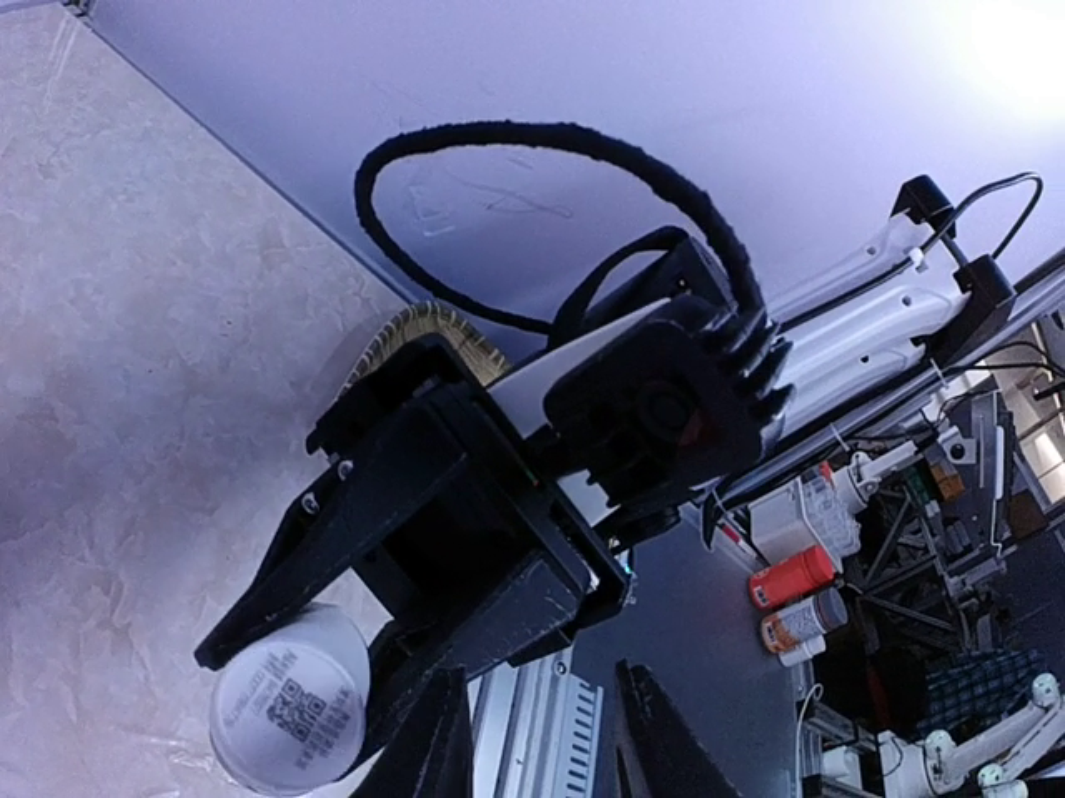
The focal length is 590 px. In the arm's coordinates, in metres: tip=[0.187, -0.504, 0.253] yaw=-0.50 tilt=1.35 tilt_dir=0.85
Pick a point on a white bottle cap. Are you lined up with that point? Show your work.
White bottle cap: pixel (290, 694)
Spot straight below the gripper: (205, 770)
Offset right in the picture ≈ -0.036 m (measured parallel to the ground, though from here the point appears right of the landing spot)
Offset up in the picture ≈ -0.005 m (measured parallel to the ground, though from here the point appears above the landing spot)
Picture right, in the arm's axes = (cos(yaw), sin(yaw)) = (cos(-0.50), sin(-0.50)) = (0.878, -0.479)
Picture up, in the arm's axes = (-sin(yaw), cos(yaw)) = (0.479, 0.878)
Move = offset right × picture right + offset up × picture up = -0.036 × (0.878, -0.479) + (-0.005) × (0.479, 0.878) = (-0.034, 0.013) m
New position = tip + move = (0.187, -0.504) + (-0.034, 0.013) = (0.153, -0.491) m
Distance to move = √((-0.034)² + 0.013²) = 0.036 m
Lined up (within 0.02 m)? 0.036 ≥ 0.02, so no
